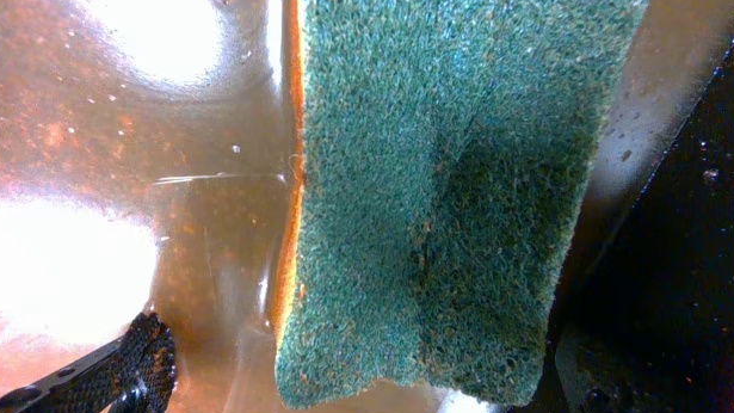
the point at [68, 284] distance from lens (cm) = 9
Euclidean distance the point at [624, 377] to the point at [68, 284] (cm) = 12
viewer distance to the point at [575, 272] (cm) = 10
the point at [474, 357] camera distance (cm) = 8
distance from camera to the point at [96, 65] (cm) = 8
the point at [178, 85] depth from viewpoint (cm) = 8
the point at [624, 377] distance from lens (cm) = 7
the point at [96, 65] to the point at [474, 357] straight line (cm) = 10
